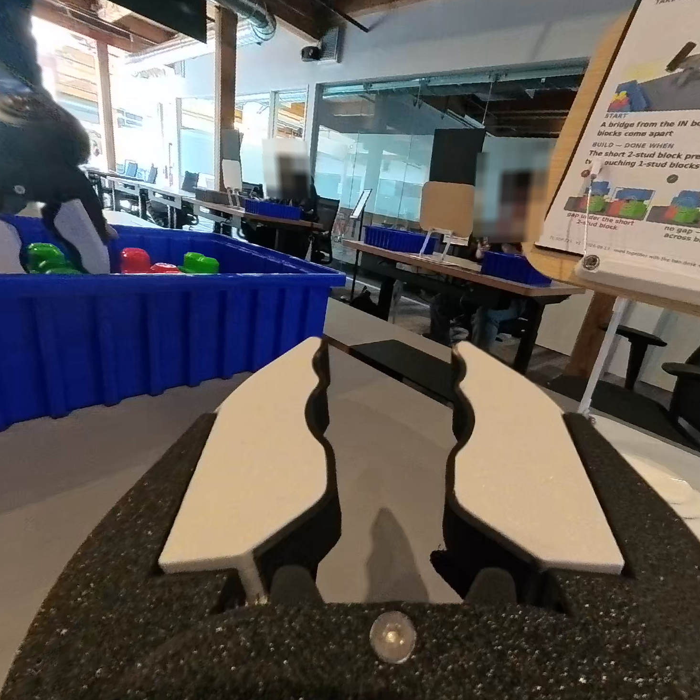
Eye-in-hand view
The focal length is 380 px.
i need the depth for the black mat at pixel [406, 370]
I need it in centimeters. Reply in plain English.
I'd say 47.1cm.
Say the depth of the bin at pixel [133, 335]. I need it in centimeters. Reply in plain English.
Close to 31.4cm.
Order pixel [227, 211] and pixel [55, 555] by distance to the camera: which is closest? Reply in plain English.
Going with pixel [55, 555].
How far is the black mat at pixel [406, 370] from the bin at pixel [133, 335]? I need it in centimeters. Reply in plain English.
Estimated: 28.4cm.
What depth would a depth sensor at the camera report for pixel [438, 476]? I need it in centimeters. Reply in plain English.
Somewhere near 27.6cm.
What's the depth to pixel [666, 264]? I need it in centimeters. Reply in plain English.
It's about 25.7cm away.
